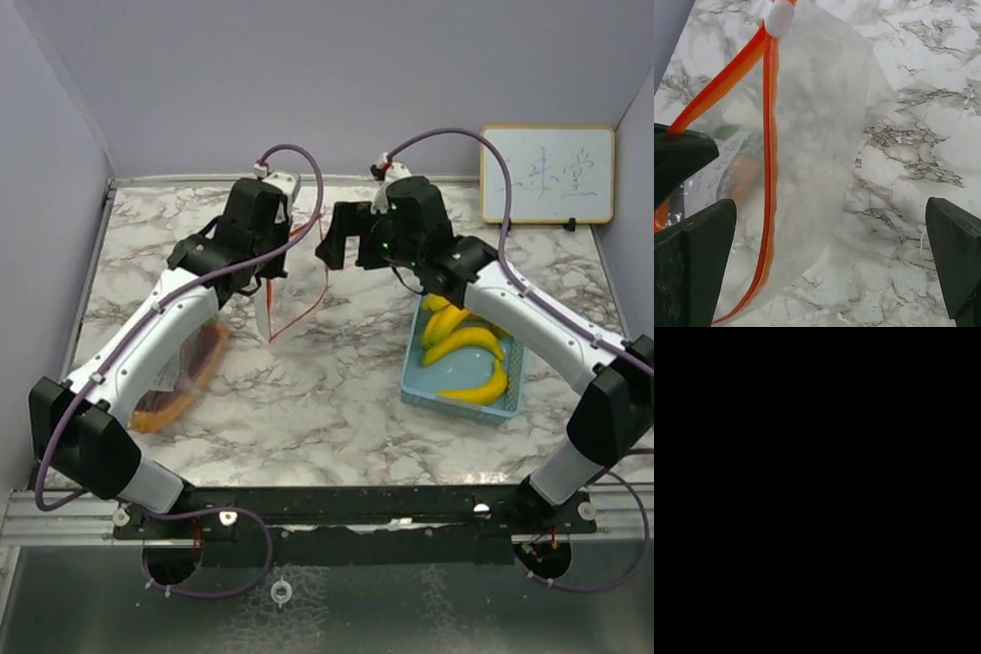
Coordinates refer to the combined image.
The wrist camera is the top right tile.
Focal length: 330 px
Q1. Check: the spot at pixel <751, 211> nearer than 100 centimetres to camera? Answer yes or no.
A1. Yes

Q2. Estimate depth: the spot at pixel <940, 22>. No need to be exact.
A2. Approximately 38 centimetres

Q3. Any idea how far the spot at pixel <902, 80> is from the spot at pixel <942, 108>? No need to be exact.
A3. Approximately 6 centimetres

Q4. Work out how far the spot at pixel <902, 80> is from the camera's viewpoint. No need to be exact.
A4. Approximately 39 centimetres

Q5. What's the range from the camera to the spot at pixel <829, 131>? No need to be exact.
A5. Approximately 43 centimetres

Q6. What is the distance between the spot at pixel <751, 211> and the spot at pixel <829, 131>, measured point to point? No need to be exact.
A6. Approximately 16 centimetres

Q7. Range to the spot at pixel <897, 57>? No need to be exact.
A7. Approximately 40 centimetres

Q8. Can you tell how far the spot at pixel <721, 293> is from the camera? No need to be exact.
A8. Approximately 47 centimetres

